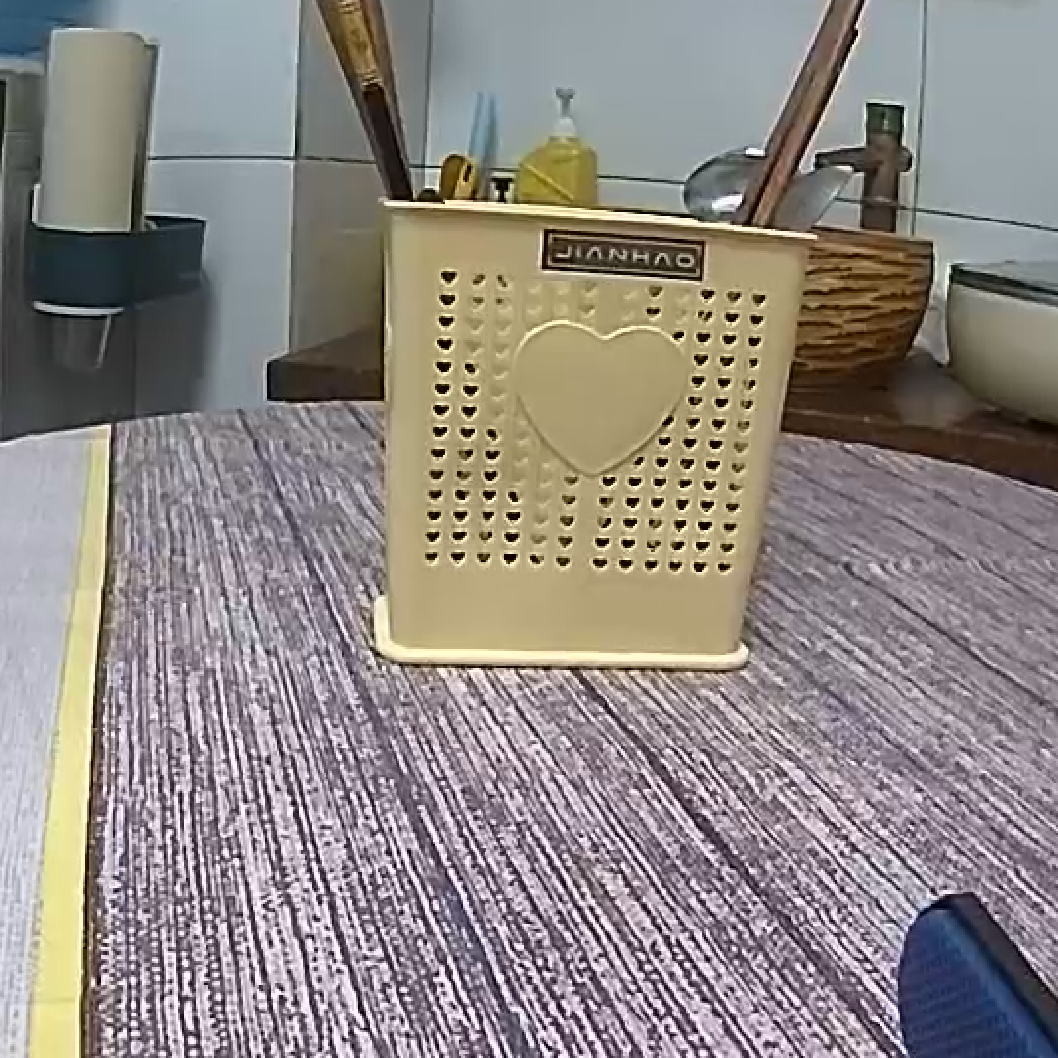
Prompt: Would a ruler show the cream perforated utensil holder as wider than 0.05 meters? (yes/no)
Response: Yes

